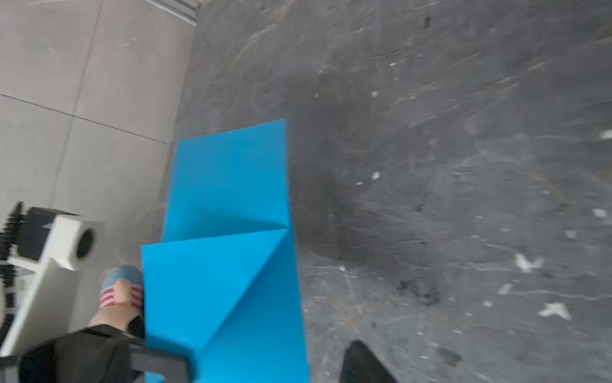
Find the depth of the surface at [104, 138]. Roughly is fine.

Around 25 inches.

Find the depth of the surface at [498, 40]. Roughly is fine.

Around 10 inches.

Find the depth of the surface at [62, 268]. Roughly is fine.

Around 8 inches.

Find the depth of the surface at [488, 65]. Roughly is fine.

Around 10 inches.

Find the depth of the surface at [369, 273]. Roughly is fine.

Around 12 inches.

